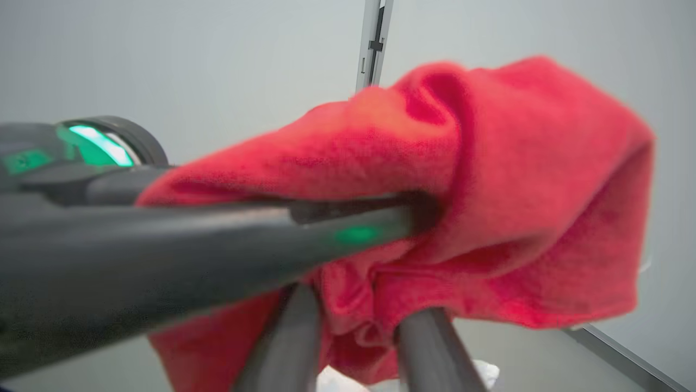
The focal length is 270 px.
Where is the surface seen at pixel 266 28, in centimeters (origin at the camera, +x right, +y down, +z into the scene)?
(-14.3, -29.4, 46.5)

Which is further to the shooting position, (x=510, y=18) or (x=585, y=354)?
(x=585, y=354)

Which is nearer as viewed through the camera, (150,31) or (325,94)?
(150,31)

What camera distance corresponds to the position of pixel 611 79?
411 millimetres

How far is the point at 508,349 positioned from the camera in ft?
1.918

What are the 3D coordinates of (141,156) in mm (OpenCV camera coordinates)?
(-89, -17, 113)

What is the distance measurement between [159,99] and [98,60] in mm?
155

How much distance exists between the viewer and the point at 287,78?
0.541 metres

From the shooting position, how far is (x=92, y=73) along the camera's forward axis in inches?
18.00

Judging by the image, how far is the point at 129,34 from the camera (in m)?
0.430

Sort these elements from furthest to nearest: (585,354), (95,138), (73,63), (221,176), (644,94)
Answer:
(585,354) → (73,63) → (644,94) → (95,138) → (221,176)

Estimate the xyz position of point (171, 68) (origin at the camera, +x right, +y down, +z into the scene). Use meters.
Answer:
(-0.279, -0.200, 0.413)

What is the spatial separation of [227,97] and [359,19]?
34.1 centimetres

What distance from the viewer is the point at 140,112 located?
431 millimetres

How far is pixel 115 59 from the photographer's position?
439 mm

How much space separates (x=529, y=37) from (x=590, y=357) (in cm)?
70.6

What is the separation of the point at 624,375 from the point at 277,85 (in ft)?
3.225

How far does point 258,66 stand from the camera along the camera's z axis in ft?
1.607

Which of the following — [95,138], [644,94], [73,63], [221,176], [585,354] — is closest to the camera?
[221,176]

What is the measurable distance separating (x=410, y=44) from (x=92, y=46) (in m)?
0.636

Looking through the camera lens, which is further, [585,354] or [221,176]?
[585,354]

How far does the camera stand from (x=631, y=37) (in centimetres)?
37.7

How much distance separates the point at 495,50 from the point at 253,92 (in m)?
0.479
